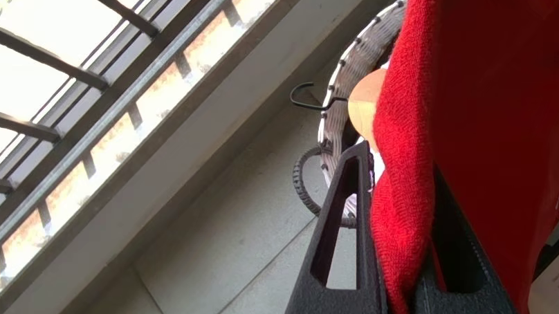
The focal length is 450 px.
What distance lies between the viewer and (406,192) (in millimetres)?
77

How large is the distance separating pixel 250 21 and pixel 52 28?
30.7 cm

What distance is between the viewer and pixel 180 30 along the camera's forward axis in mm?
831

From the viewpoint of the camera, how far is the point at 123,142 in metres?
0.867

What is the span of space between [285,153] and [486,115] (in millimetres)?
918

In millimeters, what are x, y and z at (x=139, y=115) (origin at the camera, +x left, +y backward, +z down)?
(250, -866, -75)

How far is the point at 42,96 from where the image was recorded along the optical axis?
0.838 metres

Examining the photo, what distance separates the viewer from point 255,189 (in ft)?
3.439

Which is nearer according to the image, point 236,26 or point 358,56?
point 358,56

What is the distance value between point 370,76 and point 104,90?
47.9 centimetres

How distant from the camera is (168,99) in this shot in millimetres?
847

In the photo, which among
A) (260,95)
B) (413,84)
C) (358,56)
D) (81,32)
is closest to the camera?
(413,84)

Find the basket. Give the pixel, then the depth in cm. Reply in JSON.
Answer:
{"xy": [358, 59], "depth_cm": 65.7}

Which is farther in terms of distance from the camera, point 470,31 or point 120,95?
point 120,95

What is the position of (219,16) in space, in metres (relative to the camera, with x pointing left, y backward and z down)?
(0.103, -0.840, -0.252)

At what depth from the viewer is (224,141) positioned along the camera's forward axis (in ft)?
3.312

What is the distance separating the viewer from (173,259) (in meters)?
1.097

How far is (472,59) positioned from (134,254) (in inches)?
43.76
